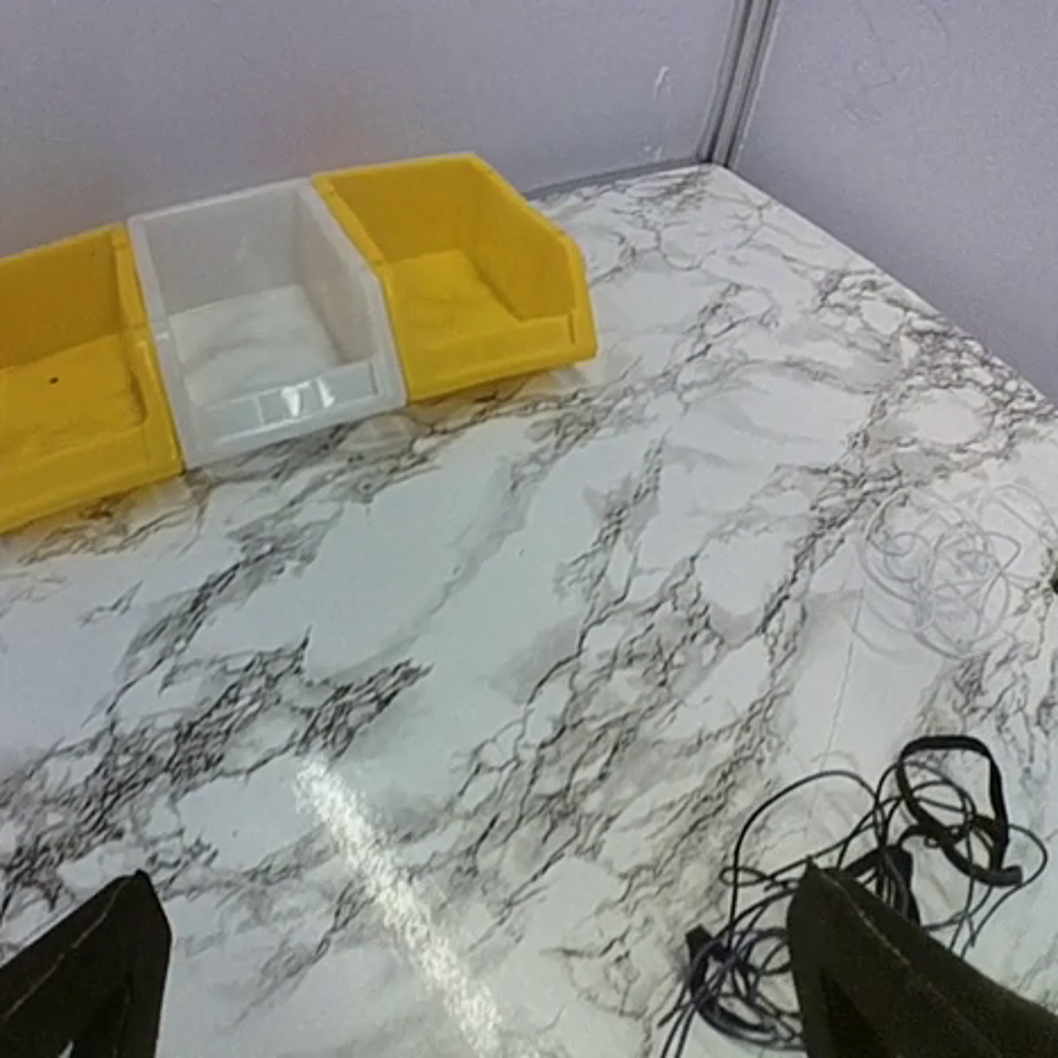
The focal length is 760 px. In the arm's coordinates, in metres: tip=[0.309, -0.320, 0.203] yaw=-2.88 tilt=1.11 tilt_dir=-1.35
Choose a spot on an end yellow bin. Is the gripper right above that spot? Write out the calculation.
End yellow bin: pixel (46, 396)
Spot straight below the gripper: (436, 1004)
Offset right in the picture ≈ -0.252 m
Offset up in the picture ≈ 0.314 m
Picture right, in the arm's axes = (cos(yaw), sin(yaw)) = (cos(-2.88), sin(-2.88)) = (-0.966, -0.259)
Picture up, in the arm's axes = (-sin(yaw), cos(yaw)) = (0.259, -0.966)
Move = offset right · picture right + offset up · picture up = -0.252 · (-0.966, -0.259) + 0.314 · (0.259, -0.966) = (0.325, -0.238) m
New position = tip + move = (0.309, -0.320) + (0.325, -0.238) = (0.634, -0.558) m
Distance to move = √(0.325² + (-0.238)²) = 0.403 m
Lined up (within 0.02 m)? 0.403 ≥ 0.02, so no
